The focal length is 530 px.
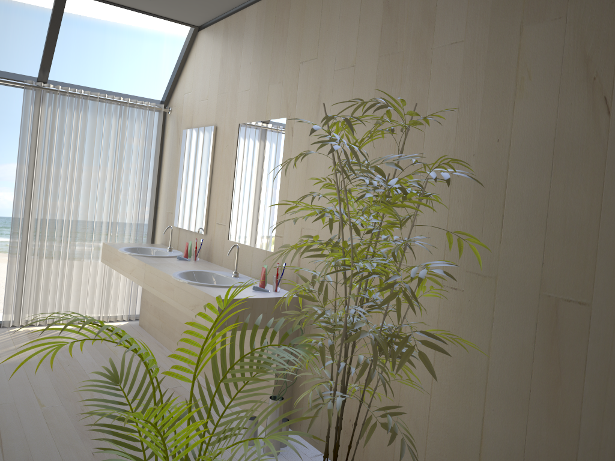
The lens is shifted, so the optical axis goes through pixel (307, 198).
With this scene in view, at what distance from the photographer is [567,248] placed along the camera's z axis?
1.83m

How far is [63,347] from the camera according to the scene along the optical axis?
415 cm

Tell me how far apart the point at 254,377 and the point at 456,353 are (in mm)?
928

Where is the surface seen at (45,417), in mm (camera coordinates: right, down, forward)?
(-1448, 1213, 2944)

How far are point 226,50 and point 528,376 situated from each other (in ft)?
10.7

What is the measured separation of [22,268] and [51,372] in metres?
1.25

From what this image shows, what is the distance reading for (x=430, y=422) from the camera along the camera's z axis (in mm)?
2256

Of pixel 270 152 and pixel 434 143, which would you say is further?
pixel 270 152

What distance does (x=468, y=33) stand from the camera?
225 cm

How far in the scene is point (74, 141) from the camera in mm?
4681

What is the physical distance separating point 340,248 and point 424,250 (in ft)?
2.13

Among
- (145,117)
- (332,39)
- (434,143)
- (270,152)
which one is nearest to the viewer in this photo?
(434,143)

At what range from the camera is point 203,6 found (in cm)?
415

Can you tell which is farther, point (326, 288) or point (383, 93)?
point (383, 93)

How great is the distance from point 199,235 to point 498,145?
2.85 metres

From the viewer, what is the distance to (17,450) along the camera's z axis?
2570 mm

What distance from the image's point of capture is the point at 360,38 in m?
2.84

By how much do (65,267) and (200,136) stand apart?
1.69 meters

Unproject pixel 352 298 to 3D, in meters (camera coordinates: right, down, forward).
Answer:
(0.15, 0.32, 1.72)

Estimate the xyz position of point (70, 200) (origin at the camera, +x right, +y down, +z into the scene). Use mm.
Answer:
(-2074, 19, 4653)

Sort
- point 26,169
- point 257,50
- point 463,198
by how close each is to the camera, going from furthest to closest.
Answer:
point 26,169
point 257,50
point 463,198

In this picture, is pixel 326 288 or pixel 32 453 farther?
pixel 32 453

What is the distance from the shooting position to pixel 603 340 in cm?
171
